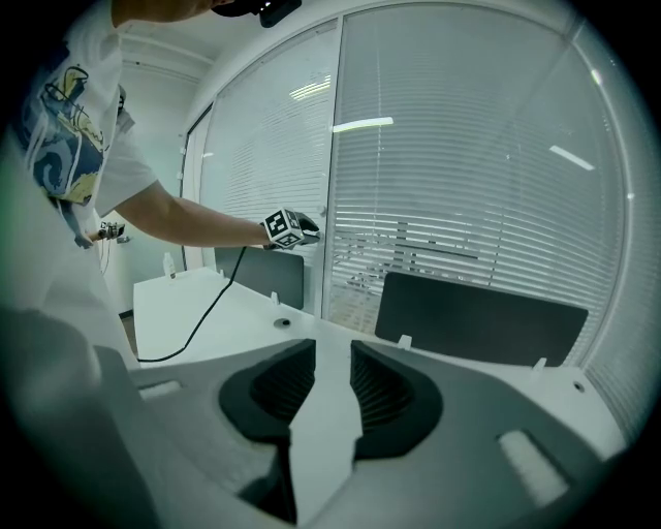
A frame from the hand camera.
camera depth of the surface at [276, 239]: 359 millimetres
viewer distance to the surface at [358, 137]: 442 millimetres
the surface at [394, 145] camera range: 399 millimetres
